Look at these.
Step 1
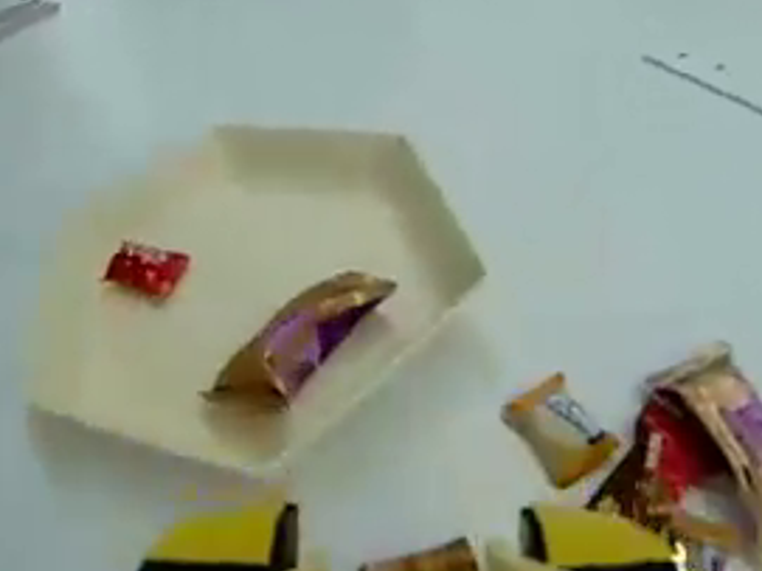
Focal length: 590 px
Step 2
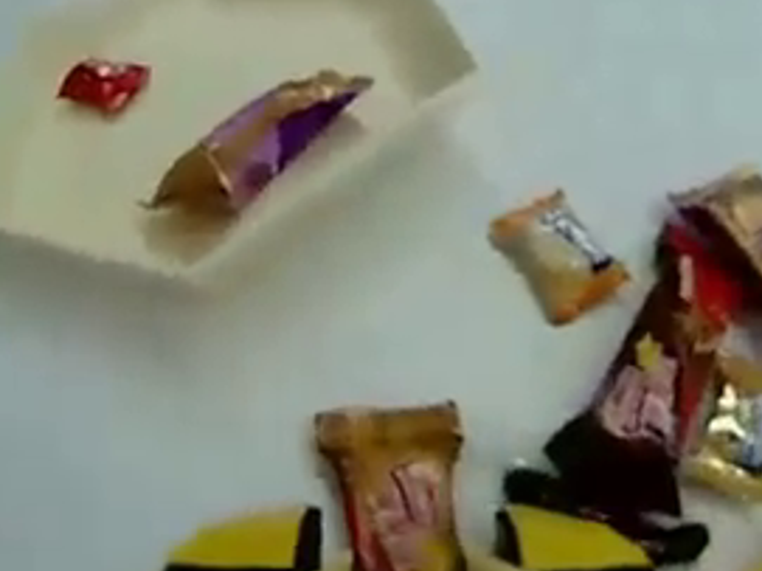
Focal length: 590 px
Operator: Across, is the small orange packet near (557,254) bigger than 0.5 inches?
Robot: yep
